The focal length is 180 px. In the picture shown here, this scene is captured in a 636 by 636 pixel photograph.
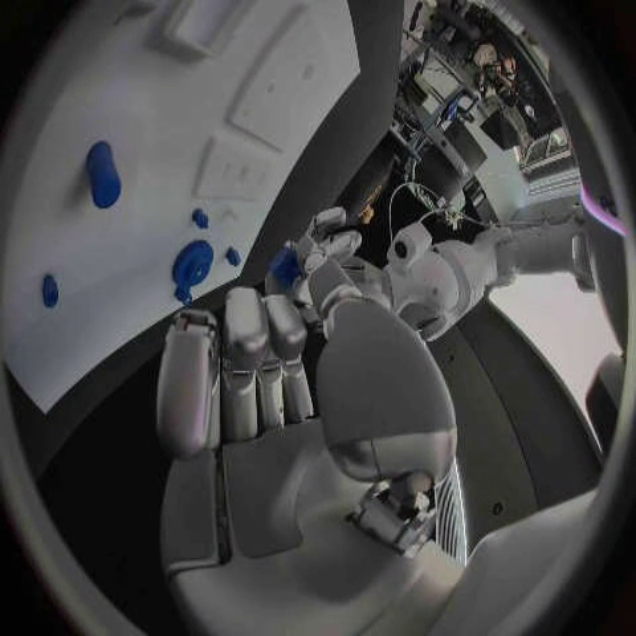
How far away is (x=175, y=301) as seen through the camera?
0.218 m

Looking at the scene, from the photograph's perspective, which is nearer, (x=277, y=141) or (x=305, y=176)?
(x=277, y=141)

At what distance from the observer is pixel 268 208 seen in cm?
28.6

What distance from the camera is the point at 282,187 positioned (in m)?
0.274

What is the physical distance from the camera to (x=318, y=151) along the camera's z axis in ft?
0.899

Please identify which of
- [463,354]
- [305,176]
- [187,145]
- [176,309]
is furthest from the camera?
[463,354]

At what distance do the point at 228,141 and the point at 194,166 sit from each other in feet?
0.121

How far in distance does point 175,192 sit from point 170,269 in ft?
0.282

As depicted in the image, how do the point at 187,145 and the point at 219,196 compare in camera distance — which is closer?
the point at 187,145

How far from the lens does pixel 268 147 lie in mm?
173

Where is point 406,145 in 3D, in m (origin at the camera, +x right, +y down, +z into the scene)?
(0.560, -0.831, 0.790)

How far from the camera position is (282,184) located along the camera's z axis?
268 millimetres

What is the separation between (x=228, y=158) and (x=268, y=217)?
0.179m

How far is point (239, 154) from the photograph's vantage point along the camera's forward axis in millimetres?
144

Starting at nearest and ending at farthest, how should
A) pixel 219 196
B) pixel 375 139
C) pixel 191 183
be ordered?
pixel 191 183 → pixel 219 196 → pixel 375 139

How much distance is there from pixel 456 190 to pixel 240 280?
4.135 feet

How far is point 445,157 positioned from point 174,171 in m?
1.342

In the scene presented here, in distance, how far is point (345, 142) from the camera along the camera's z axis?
0.320m

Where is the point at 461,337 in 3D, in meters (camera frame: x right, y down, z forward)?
(1.781, 0.191, 1.680)

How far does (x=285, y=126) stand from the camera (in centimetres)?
16.6

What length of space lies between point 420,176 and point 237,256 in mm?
1236

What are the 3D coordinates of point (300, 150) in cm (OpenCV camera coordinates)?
(-2.0, -20.8, 22.9)
